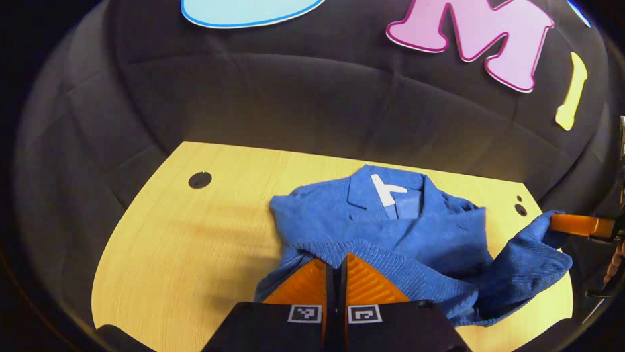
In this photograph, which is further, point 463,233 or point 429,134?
point 429,134

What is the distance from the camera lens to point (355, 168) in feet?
1.632

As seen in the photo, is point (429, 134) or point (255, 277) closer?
point (255, 277)

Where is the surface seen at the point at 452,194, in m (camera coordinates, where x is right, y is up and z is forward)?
(0.343, -0.051, 0.448)

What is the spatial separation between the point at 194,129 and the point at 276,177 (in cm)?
27.2

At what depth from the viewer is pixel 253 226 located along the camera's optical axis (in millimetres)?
350

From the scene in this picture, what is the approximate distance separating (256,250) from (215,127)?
13.58 inches

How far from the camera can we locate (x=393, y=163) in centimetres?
51.5

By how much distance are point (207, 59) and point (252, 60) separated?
9.9 centimetres

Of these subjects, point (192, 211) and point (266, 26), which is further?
point (192, 211)

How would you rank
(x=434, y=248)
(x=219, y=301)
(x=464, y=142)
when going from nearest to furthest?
(x=219, y=301)
(x=434, y=248)
(x=464, y=142)

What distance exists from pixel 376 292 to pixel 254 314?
0.195 ft

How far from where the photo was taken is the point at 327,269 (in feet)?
0.389

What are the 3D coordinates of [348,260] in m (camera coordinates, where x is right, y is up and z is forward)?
(0.022, -0.062, 0.128)

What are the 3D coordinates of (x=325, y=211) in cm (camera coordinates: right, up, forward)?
(2.1, -6.9, 36.6)

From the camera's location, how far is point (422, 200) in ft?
1.353

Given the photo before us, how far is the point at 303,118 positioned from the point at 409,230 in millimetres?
326

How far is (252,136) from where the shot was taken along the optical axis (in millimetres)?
494

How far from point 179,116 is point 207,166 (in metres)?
0.170

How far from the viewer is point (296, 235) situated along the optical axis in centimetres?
30.4

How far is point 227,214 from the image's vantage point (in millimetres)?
367

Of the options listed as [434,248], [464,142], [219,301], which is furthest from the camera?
[464,142]

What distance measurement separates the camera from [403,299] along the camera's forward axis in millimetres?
80
